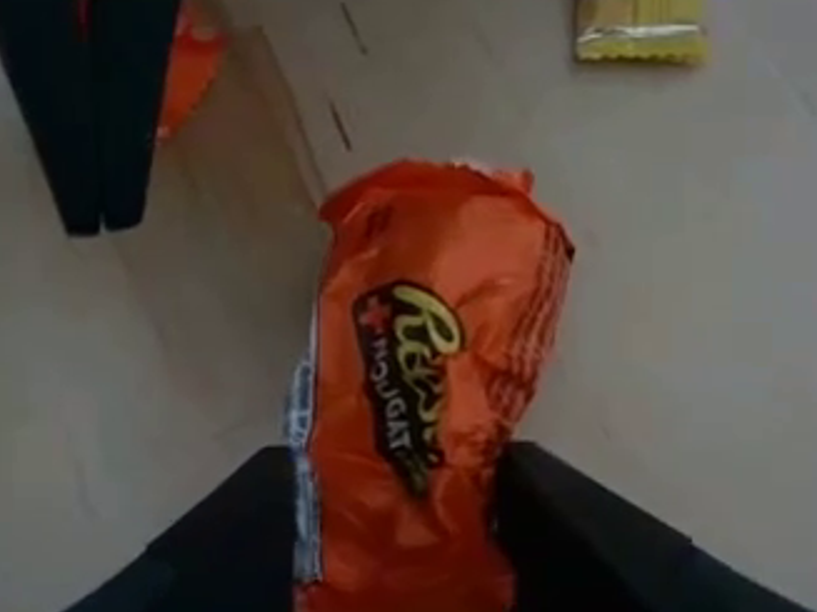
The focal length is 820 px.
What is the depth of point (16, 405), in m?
0.126
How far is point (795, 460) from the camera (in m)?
0.124
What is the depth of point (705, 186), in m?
0.142
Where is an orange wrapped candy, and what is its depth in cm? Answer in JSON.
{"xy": [423, 385], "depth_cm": 10.5}
